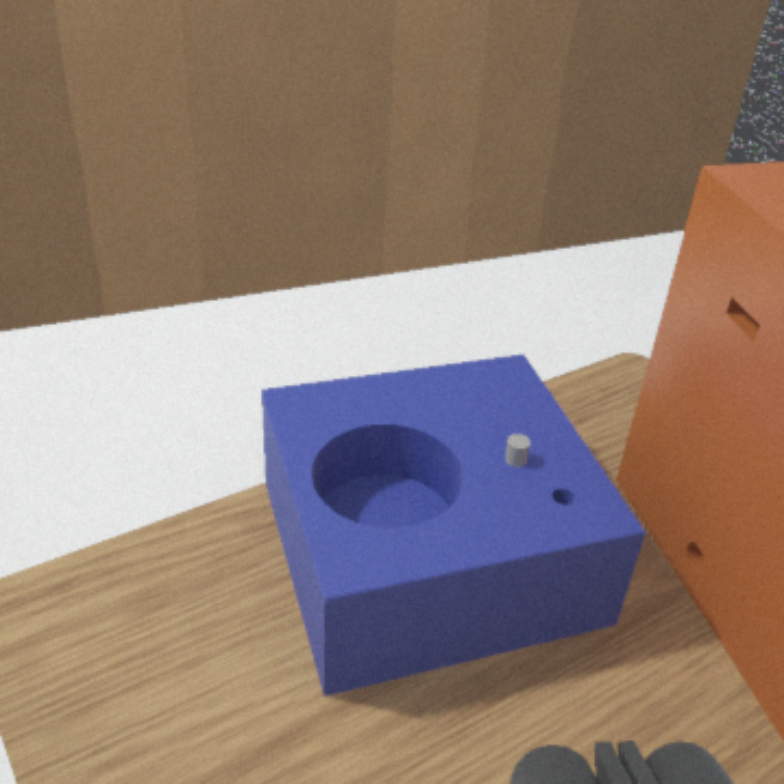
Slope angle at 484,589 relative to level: 90 degrees
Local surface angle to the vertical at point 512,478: 89 degrees
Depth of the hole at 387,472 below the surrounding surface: 0.9 inches
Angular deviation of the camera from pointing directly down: 52 degrees
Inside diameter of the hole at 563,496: 0.3 inches
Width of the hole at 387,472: 1.9 inches
